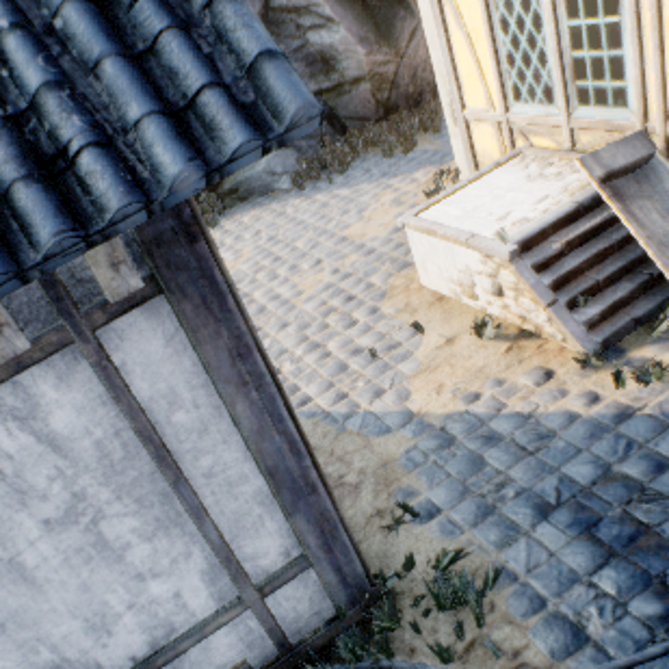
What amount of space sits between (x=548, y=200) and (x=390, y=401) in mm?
2248

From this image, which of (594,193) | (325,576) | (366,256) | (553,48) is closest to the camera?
(325,576)

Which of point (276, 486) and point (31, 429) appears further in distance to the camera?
point (276, 486)

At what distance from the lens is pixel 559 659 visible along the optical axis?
3482 millimetres

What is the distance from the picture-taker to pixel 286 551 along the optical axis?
3.68 meters

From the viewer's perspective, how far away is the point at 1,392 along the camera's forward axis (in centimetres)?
273

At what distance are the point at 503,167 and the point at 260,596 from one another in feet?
17.0

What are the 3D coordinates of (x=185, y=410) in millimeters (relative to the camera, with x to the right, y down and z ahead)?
(-695, 365, 3143)

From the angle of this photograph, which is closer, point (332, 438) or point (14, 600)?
point (14, 600)

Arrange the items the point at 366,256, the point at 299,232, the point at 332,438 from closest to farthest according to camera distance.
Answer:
the point at 332,438, the point at 366,256, the point at 299,232

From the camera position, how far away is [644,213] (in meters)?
5.88

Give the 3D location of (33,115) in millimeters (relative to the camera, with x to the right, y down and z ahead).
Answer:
(-819, -577, 1920)

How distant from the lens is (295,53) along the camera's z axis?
39.9 feet

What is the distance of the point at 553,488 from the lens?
448cm

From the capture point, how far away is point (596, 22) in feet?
20.0

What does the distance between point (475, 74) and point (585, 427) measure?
174 inches

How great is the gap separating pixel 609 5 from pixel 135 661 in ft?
19.3

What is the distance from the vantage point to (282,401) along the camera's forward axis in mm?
3379

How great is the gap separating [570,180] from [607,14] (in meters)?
1.29

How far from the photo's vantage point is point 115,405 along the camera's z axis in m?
2.98

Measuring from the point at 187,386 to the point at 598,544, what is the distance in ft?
8.49

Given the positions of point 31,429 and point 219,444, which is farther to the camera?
point 219,444

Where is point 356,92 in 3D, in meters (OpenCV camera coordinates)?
(0.32, -3.93, 12.09)
